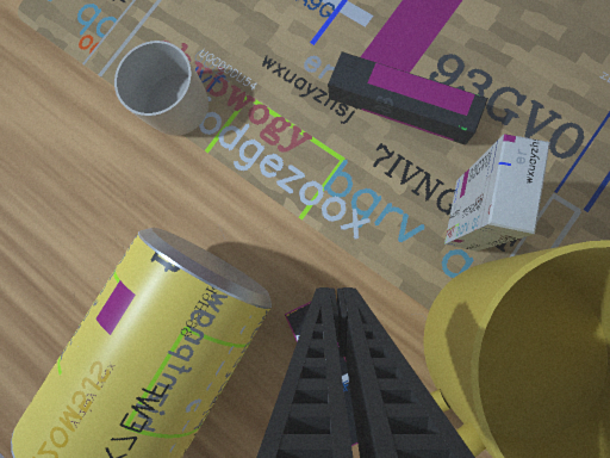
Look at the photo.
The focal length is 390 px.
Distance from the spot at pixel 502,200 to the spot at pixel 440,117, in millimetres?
78 mm
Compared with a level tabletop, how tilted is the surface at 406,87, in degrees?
0 degrees
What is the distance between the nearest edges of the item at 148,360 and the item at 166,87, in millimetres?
64 mm
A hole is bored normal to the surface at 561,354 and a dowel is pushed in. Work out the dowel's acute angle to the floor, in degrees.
90 degrees
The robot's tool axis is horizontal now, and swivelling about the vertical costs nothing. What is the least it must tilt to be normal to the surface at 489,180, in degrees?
0 degrees
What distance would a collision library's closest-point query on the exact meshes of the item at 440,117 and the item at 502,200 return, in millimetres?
22 mm
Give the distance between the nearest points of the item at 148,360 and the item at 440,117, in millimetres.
117 mm
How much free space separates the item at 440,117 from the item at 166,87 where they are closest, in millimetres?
75 mm
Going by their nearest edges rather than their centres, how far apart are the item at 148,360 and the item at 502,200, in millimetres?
98 mm
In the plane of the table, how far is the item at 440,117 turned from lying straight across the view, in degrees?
23 degrees
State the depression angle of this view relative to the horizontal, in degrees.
79 degrees
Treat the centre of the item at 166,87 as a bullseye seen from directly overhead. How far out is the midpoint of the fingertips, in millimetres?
159 mm
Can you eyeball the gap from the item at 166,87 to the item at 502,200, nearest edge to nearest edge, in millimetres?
156 mm
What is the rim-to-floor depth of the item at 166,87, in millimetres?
30 mm
